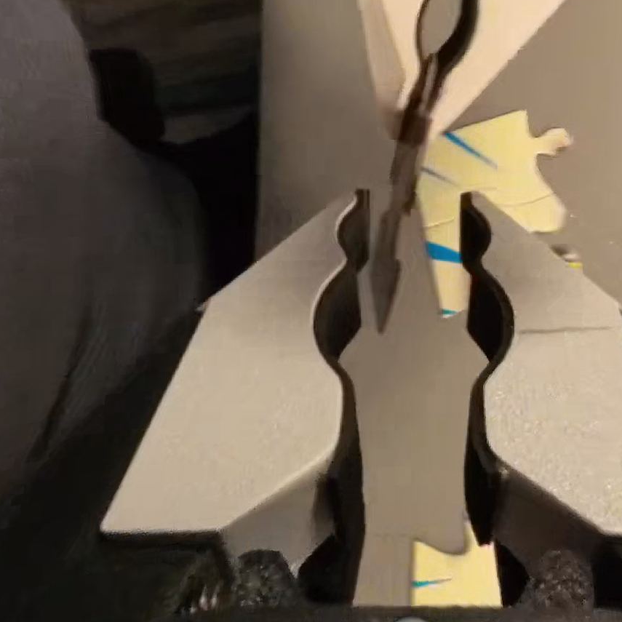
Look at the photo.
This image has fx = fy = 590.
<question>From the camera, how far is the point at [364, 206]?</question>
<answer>Depth: 13.7cm.</answer>
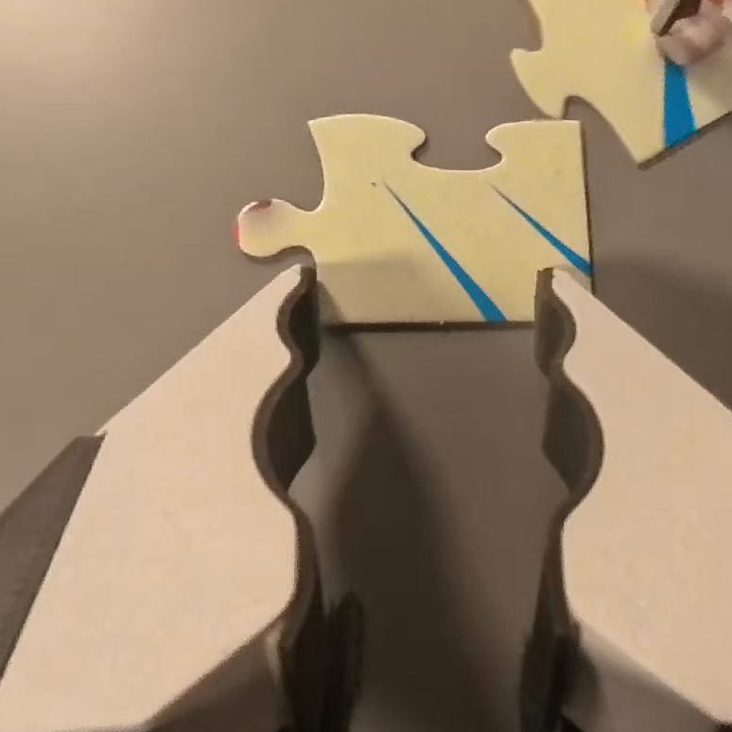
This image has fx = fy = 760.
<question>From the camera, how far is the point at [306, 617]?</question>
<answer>Depth: 7.4cm.</answer>
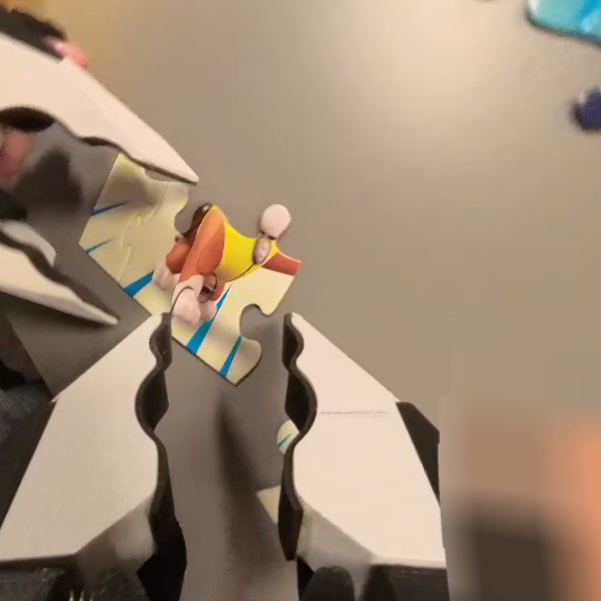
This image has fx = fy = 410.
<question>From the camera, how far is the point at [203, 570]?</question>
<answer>Depth: 16.1cm.</answer>
